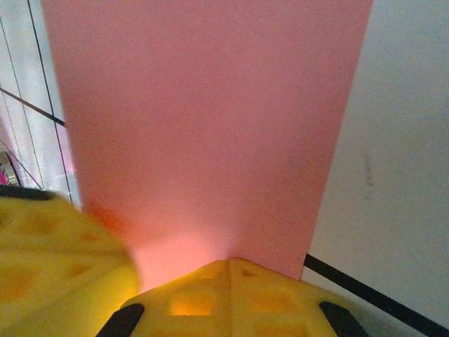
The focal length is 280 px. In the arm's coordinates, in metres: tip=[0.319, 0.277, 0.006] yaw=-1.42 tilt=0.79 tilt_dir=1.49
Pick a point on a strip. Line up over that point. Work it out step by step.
Strip: pixel (391, 307)
Spot straight below the gripper: (230, 273)
Gap right in the image: about 0.047 m
Gap up in the image: about 0.016 m (as if seen from straight overhead; perspective puts the point's pixel below the landing spot)
Image right, in the arm's axes = (cos(yaw), sin(yaw)) = (cos(-1.42), sin(-1.42)) = (0.150, -0.989)
Image up, in the arm's axes = (-sin(yaw), cos(yaw)) = (0.989, 0.150)
Move = gap right * image right + gap up * image up = 0.047 * (0.150, -0.989) + 0.016 * (0.989, 0.150) = (0.023, -0.044) m
Goal = tip + move = (0.319, 0.277) + (0.023, -0.044) = (0.342, 0.233) m
Distance to move = sqrt(0.023^2 + (-0.044)^2) = 0.050 m
Lined up to begin with (within 0.02 m)? 0.050 >= 0.02, so no
